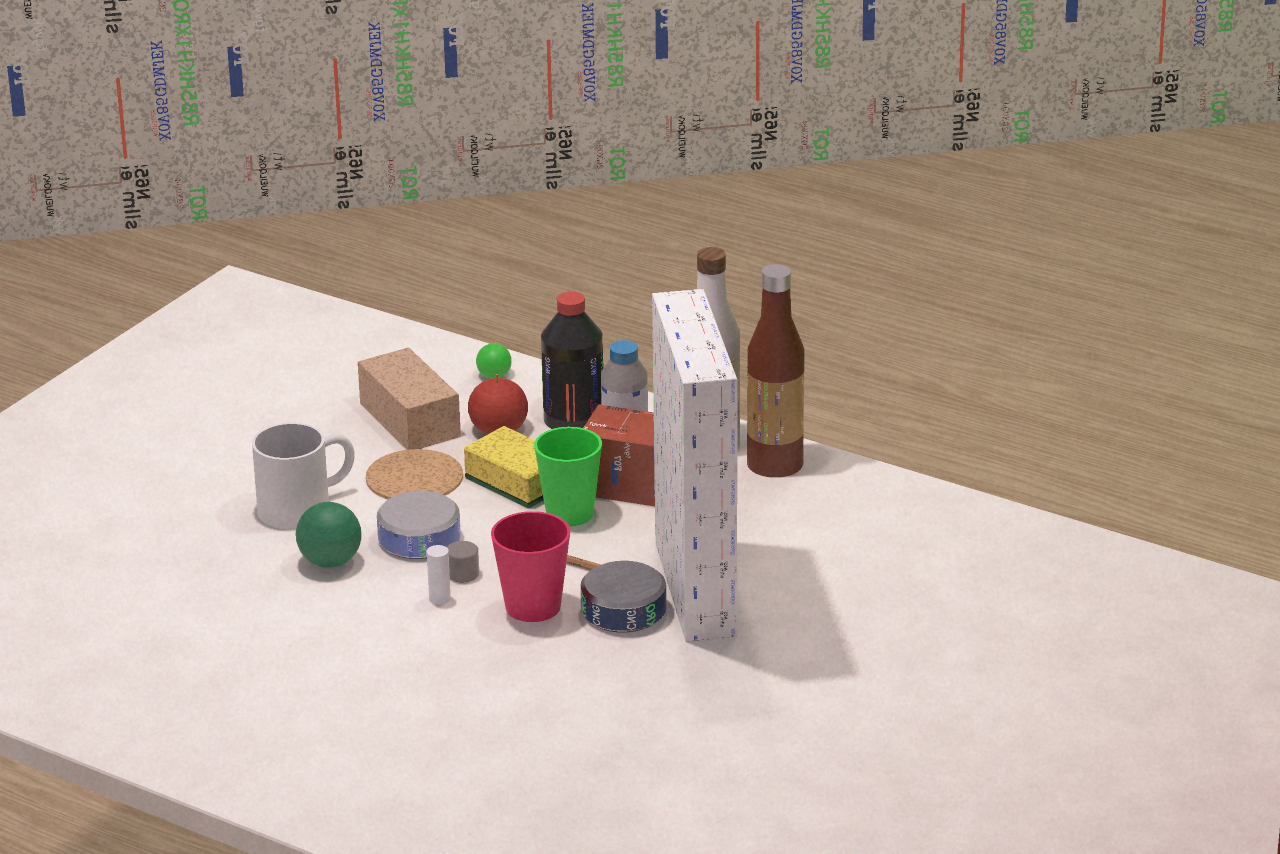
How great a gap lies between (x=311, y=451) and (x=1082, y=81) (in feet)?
9.998

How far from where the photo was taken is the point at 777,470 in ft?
12.121

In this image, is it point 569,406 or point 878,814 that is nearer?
point 878,814

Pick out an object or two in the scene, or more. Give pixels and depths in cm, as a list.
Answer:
- can (623,596): 344.1 cm
- bottle (775,382): 364.0 cm

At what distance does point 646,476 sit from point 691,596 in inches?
10.19

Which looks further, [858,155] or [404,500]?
[858,155]

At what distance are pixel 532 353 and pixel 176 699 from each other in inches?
97.13

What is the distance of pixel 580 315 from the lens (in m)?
3.738

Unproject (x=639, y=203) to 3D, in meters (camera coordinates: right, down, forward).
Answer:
(-0.001, -0.399, 6.251)

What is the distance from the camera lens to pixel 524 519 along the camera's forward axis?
11.414 ft

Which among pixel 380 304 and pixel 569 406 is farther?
pixel 380 304

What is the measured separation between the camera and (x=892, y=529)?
11.834 feet

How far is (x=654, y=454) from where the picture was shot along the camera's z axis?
3532mm

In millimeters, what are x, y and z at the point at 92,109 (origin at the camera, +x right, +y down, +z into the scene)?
(-949, -550, 6065)

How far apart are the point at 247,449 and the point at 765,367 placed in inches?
22.60

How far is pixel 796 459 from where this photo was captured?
369.9cm

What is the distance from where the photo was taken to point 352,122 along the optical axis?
616.8 centimetres

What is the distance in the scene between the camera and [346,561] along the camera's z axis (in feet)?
11.630
